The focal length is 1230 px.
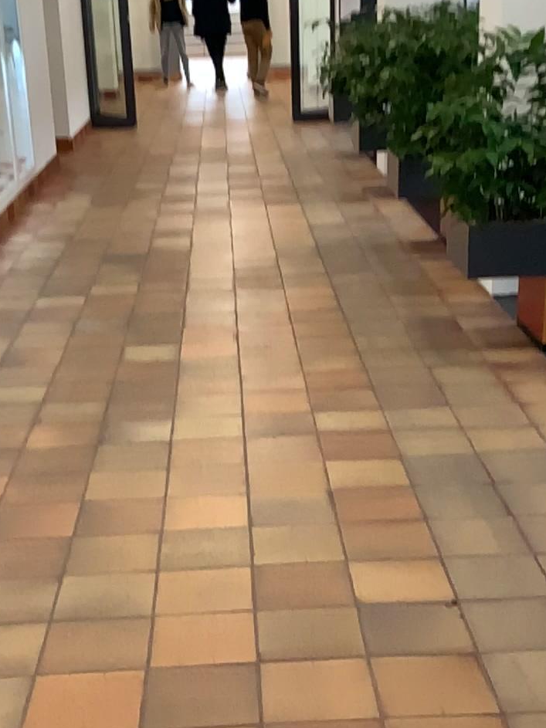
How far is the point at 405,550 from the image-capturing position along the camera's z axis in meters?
3.33

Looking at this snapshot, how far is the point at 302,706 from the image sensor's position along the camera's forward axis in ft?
8.59

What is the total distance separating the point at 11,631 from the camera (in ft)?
9.72

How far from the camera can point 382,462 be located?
3.94 metres

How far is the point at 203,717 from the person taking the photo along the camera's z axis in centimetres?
258

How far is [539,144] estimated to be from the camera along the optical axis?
5001mm

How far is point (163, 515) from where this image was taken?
11.8ft
